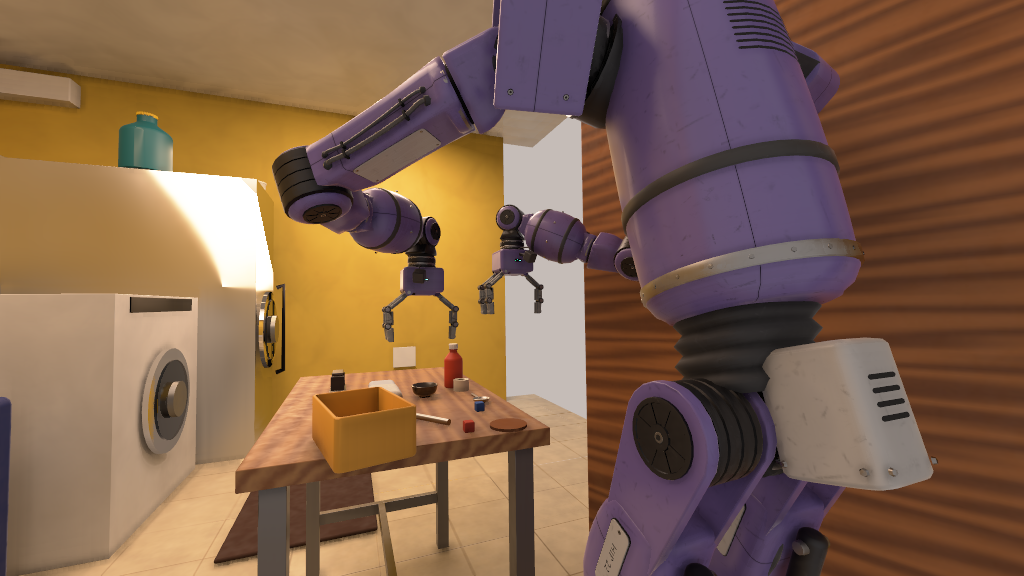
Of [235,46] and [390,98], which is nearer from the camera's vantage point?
[390,98]

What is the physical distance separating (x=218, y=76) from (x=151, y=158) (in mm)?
912

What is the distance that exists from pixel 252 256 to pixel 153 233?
1.786ft

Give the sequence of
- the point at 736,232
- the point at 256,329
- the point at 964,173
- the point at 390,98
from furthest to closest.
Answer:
1. the point at 256,329
2. the point at 964,173
3. the point at 390,98
4. the point at 736,232

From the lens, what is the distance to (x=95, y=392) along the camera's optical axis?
161.9 cm

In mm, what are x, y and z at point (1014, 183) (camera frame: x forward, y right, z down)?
(583, 718, -149)

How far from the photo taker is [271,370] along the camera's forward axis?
327.0 centimetres

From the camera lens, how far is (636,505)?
1.400ft

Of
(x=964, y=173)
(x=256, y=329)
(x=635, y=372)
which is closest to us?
(x=964, y=173)

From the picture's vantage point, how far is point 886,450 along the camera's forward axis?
319 mm

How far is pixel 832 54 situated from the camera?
74.1 centimetres

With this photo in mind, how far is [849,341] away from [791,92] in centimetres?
24.8

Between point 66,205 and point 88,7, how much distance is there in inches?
44.52

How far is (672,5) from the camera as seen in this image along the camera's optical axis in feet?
1.473

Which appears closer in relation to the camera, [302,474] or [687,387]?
[687,387]

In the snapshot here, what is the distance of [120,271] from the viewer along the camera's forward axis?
246.6 centimetres

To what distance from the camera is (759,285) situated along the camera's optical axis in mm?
373

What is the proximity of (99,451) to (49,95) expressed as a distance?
2809 mm

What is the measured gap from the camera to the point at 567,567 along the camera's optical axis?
5.005ft

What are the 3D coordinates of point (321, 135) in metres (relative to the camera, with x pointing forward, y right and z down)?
(3.571, -1.668, -1.335)

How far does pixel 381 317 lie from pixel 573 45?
3.518m

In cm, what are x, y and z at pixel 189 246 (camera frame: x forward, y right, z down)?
(259.7, -205.4, -26.4)

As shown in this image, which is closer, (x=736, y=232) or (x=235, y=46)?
(x=736, y=232)
